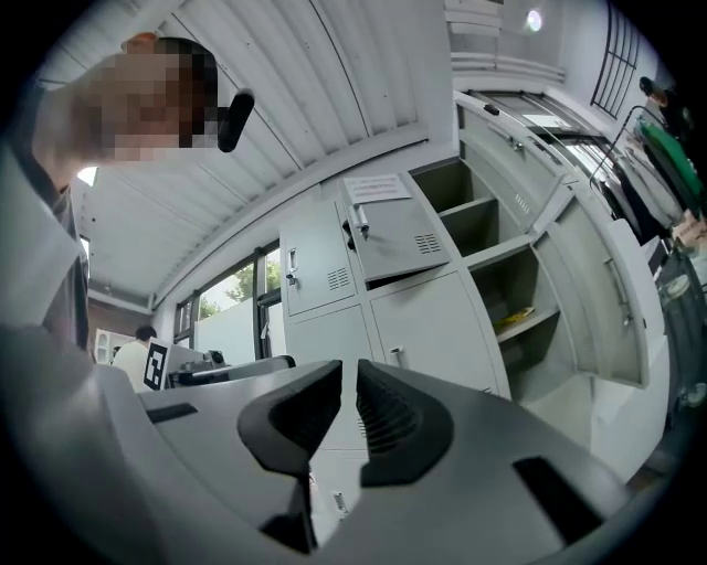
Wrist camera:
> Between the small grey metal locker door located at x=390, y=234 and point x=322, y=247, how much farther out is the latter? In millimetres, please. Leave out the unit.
135
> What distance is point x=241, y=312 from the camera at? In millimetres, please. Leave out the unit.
1735
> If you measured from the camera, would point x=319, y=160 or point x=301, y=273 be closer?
point x=301, y=273
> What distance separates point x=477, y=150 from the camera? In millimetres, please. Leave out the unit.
404
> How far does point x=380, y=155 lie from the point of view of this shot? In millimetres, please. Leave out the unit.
1321
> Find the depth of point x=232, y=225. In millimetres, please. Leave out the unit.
1605
